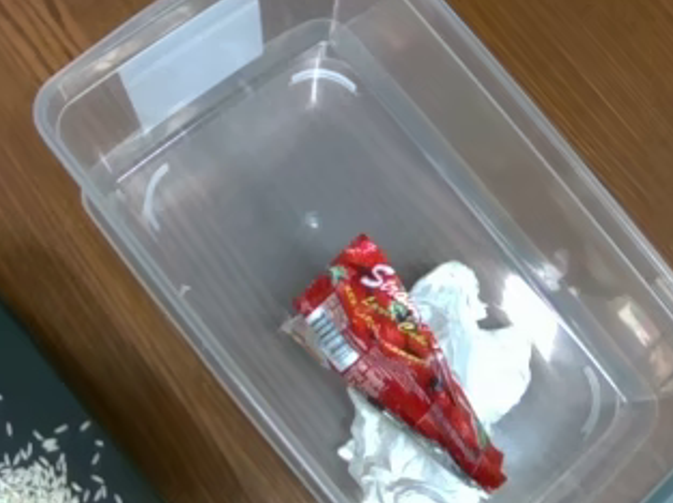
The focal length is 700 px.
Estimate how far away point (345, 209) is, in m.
0.414
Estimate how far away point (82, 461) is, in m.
0.368
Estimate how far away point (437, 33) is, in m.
0.342
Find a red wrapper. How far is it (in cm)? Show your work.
Pixel: (362, 329)
Endpoints: (322, 275), (502, 454)
Apparent size = sqrt((502 - 322)^2 + (454 - 275)^2) = 254 px
Physical size ≈ 12.4 cm
Distance from the camera = focal length * physical size / apparent size = 700 * 12.4 / 254 = 34.2 cm
